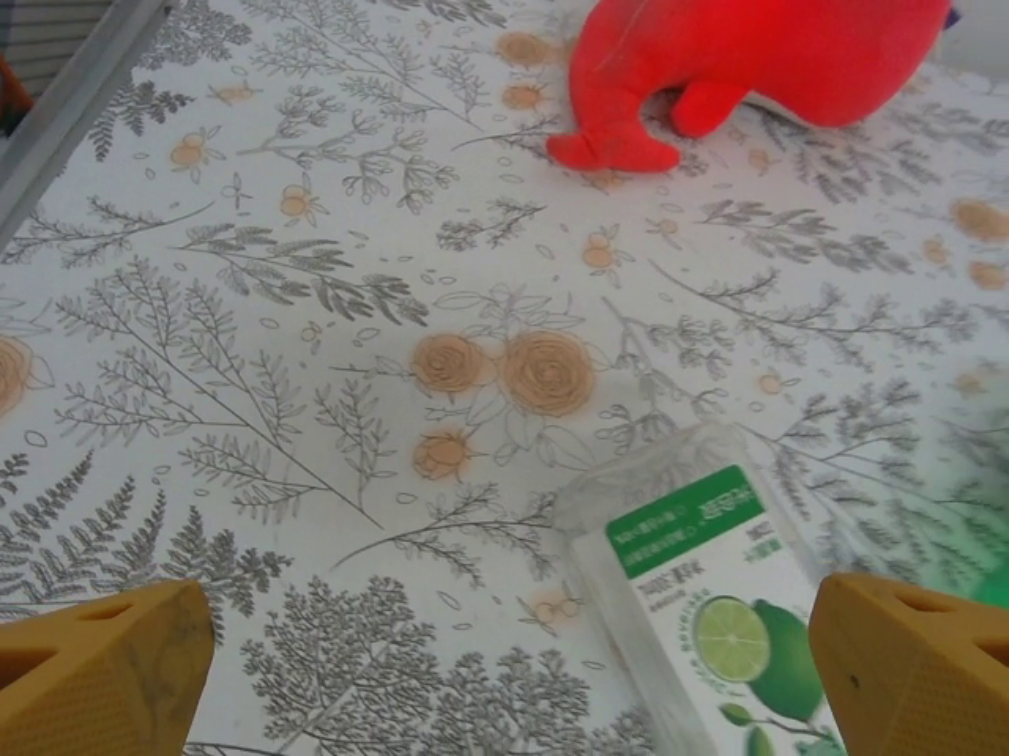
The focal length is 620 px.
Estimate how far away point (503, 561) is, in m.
0.220
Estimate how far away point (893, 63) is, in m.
0.295
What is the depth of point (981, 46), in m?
0.417
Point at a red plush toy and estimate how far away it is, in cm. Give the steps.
Location: (757, 63)
Edge pixels: (569, 86), (902, 86)
Span in the image = 902 − 569 = 333 px
Physical span ≈ 16.9 cm
Distance = focal length × physical span ÷ span in the image = 620 × 16.9 ÷ 333 = 31.5 cm
